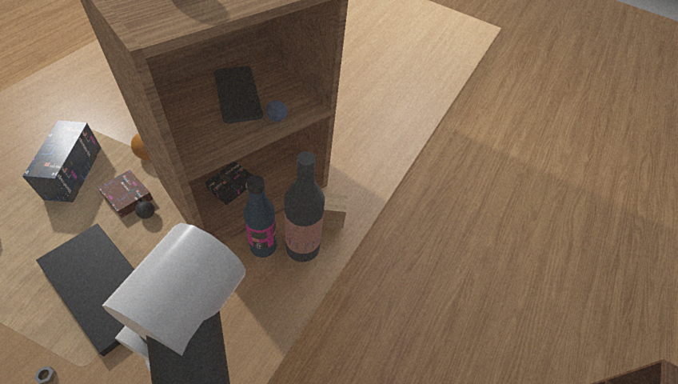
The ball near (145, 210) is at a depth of 0.868 meters.
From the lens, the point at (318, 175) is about 0.977 meters away.
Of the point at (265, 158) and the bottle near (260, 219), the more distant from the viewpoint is the point at (265, 158).
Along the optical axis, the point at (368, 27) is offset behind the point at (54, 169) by 0.588 meters.
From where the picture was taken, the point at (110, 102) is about 1.100 meters away.
